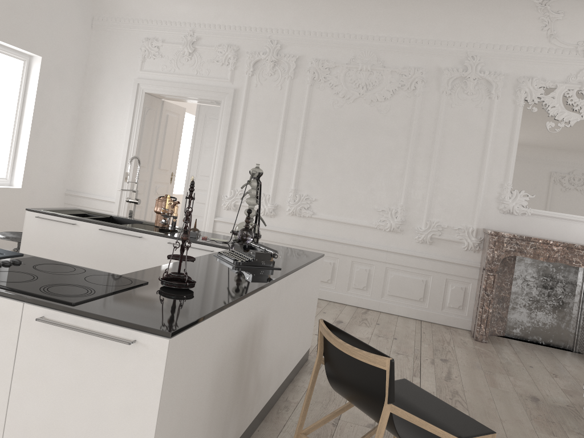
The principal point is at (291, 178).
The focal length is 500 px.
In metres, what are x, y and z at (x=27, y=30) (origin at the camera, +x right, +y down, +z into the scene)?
(-3.37, -1.89, 6.43)

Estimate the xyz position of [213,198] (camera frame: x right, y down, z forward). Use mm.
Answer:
(-1085, 268, 6922)

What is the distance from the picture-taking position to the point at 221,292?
230cm

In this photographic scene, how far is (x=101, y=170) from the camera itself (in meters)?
7.44

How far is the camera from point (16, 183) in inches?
265

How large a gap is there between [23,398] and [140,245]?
7.25 feet

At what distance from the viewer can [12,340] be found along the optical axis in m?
1.79

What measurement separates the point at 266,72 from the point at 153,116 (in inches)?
79.7

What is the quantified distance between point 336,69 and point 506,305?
142 inches

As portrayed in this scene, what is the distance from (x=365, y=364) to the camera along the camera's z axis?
226 centimetres

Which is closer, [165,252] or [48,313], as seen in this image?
[48,313]

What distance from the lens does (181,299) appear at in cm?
207

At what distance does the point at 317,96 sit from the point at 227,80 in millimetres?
1288

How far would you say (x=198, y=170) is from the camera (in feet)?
25.2

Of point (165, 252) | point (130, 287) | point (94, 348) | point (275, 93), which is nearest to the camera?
point (94, 348)

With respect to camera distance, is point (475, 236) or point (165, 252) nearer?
point (165, 252)

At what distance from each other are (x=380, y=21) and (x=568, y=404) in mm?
4618

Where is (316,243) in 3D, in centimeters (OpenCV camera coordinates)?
(32, 84, 655)

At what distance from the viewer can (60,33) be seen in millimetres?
6987

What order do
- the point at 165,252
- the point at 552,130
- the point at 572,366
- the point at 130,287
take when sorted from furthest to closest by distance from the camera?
the point at 552,130, the point at 572,366, the point at 165,252, the point at 130,287

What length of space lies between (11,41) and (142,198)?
2.76 meters

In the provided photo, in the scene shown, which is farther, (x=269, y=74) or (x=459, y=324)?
(x=269, y=74)

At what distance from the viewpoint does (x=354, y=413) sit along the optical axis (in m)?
3.30
